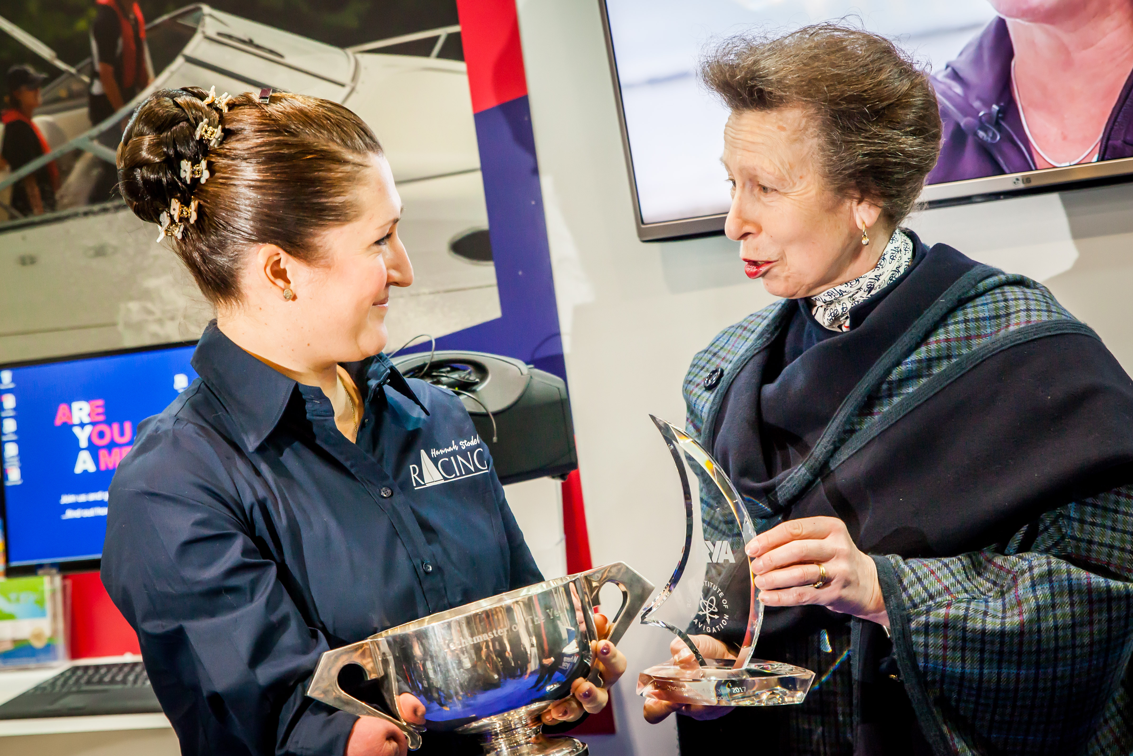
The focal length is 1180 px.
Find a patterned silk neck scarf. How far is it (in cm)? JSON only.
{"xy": [862, 285], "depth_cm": 103.3}
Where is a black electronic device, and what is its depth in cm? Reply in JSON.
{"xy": [507, 409], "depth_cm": 136.4}
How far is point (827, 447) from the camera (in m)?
0.996
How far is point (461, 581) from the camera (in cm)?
94.0
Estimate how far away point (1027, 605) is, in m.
0.913
